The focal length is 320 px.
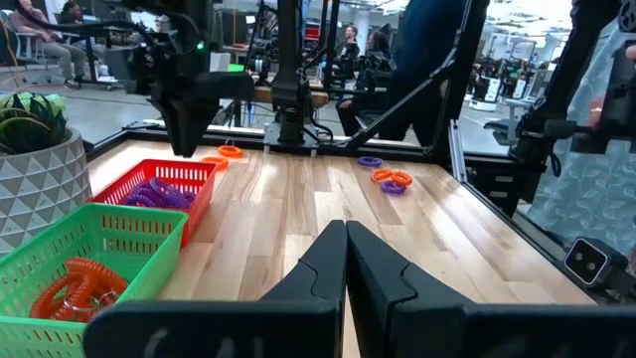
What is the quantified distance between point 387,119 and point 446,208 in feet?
0.953

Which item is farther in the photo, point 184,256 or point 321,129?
point 321,129

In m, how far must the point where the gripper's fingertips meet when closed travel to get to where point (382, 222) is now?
0.396

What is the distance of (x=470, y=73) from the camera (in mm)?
715

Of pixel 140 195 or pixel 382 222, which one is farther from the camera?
pixel 382 222

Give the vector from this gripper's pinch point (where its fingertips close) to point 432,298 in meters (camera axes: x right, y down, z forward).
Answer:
(0.011, 0.002, -0.051)

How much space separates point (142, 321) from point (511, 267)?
480mm

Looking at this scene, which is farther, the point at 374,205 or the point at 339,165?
the point at 339,165

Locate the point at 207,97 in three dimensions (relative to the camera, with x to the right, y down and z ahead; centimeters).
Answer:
(-12.6, -9.4, 35.6)

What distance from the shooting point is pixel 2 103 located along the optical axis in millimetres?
283

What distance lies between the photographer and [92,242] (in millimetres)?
341

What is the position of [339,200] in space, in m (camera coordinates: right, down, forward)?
(0.032, 0.031, 0.549)

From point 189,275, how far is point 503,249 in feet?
1.370

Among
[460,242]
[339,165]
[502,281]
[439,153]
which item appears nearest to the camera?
[502,281]

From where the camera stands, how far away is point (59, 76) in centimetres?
366.5

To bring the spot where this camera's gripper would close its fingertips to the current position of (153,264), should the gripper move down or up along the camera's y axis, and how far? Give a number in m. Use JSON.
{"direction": "down", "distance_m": 0.052}

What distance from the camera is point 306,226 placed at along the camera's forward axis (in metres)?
0.460

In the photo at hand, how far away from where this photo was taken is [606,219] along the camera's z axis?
2239 millimetres

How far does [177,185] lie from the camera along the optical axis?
485 mm

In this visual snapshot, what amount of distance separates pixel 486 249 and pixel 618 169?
2507 mm

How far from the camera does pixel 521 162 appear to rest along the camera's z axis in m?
0.821

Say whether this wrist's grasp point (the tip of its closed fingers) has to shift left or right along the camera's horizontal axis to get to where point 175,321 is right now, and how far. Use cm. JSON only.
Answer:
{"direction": "left", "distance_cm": 2.6}

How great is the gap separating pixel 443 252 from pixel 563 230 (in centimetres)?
270.4

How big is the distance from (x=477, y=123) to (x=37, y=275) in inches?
167.60

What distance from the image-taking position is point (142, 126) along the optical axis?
2.587 feet

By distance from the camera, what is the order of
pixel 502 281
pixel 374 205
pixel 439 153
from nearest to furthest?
pixel 502 281 < pixel 374 205 < pixel 439 153

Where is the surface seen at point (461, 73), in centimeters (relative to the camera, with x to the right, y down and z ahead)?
(31.6, -24.5, 71.8)
